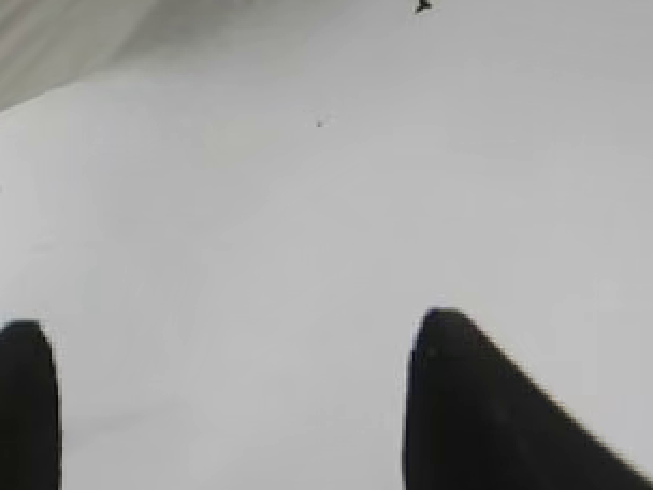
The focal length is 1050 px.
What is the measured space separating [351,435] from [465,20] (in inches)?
4.58

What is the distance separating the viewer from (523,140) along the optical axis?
0.821 feet

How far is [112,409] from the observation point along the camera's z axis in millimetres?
316

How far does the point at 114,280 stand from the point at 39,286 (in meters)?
0.027

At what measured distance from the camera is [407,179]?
262 millimetres

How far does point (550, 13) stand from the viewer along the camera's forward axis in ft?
0.784

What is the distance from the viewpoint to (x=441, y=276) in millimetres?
268

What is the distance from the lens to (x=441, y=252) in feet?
0.872

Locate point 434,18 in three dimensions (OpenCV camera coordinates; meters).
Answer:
(0.025, -0.053, 0.247)

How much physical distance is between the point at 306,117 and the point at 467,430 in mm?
176

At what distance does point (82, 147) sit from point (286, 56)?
0.068 metres

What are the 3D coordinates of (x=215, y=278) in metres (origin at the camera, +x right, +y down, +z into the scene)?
(-0.031, 0.009, 0.290)

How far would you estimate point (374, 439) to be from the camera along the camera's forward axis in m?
0.290

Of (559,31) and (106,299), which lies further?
(106,299)

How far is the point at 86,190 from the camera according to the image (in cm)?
29.4

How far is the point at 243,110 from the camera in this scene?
0.271 m

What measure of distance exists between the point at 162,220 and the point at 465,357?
7.57 inches

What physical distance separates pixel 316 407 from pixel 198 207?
0.063 m

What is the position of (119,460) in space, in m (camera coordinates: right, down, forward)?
(-0.063, 0.066, 0.321)
